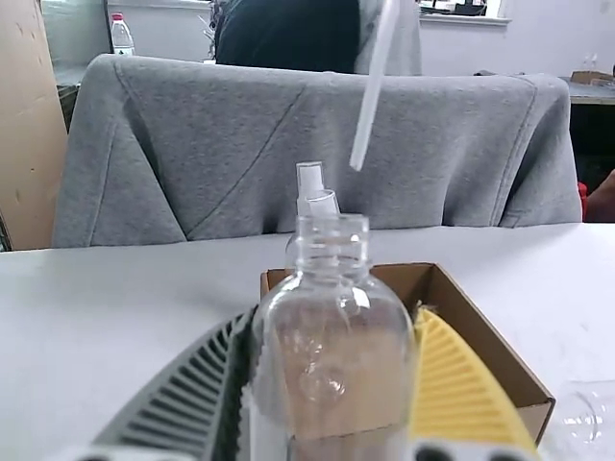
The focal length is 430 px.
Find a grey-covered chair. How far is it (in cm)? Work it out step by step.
Location: (289, 143)
Edges: (67, 151), (568, 136)
Size in the image = √((568 - 67)² + (151 - 136)²) = 501 px
Physical size ≈ 54.7 cm
Distance = focal length × physical size / size in the image = 430 × 54.7 / 501 = 46.9 cm
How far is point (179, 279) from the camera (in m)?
0.443
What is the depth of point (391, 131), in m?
0.486
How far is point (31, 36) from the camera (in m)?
1.052
